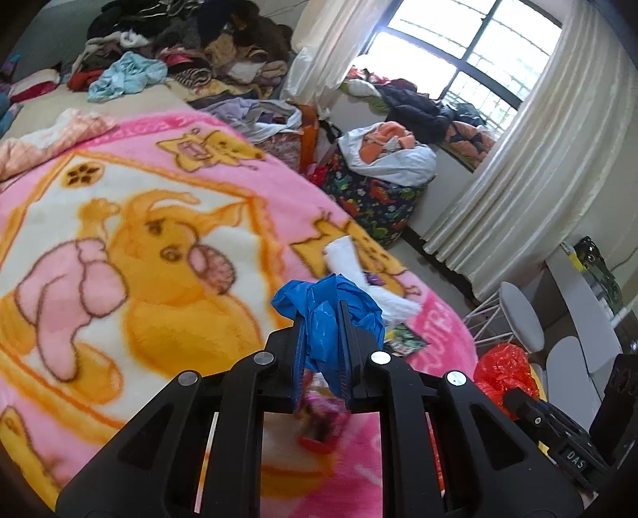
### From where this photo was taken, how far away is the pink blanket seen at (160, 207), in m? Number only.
0.279

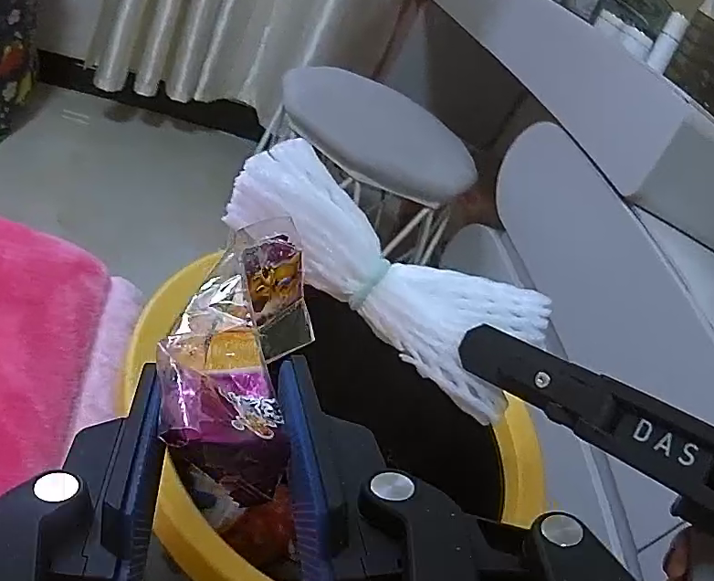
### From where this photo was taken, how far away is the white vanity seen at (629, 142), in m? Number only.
0.605

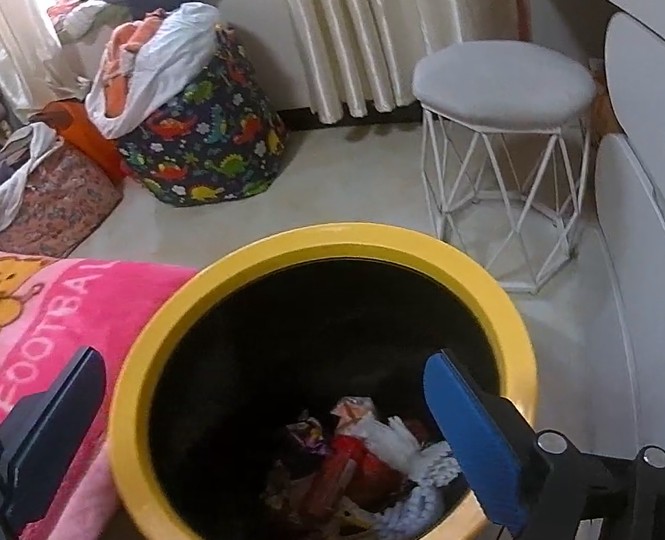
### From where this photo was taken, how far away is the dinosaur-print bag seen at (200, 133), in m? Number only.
1.101

